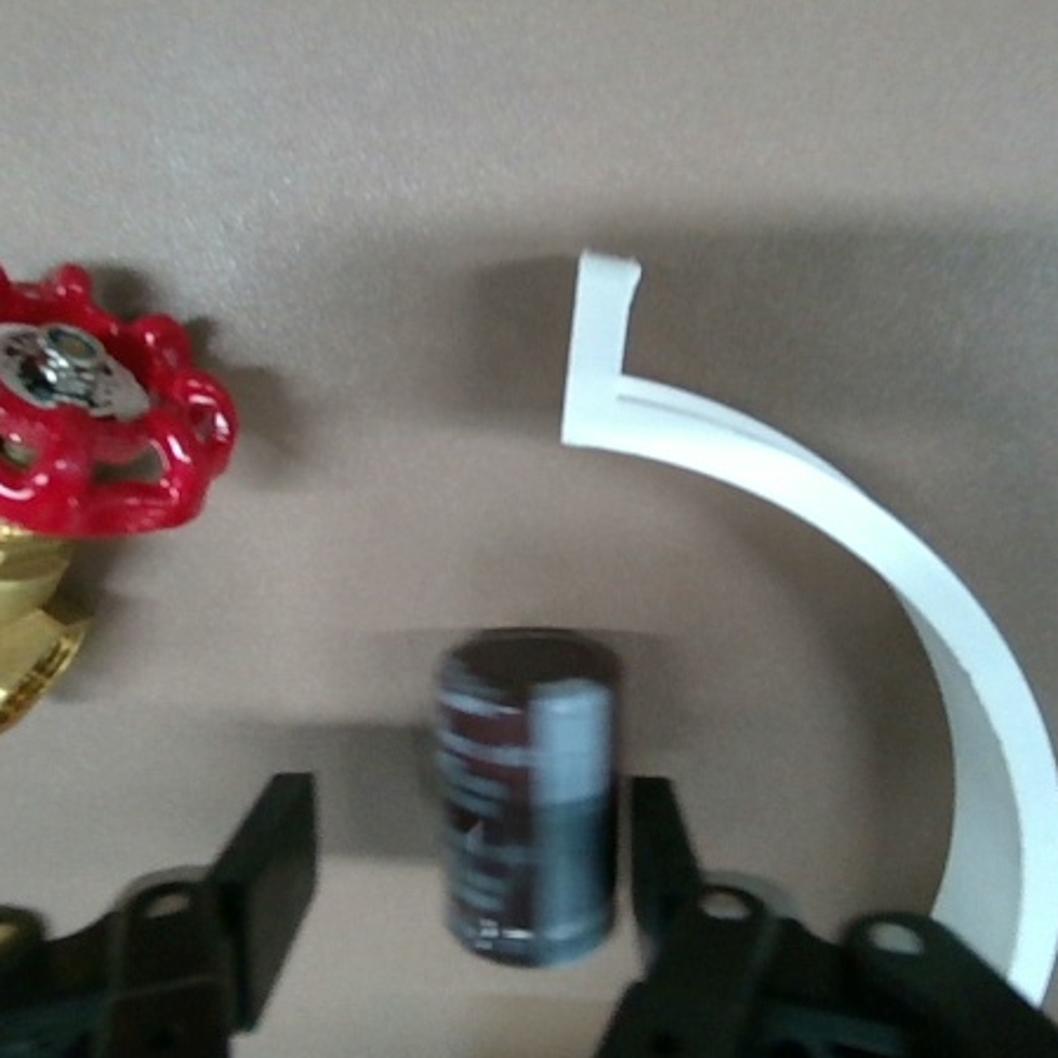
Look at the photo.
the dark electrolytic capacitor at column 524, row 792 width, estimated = 2.8 cm
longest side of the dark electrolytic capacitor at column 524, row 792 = 5.3 cm
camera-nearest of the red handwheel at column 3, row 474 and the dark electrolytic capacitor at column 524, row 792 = the red handwheel
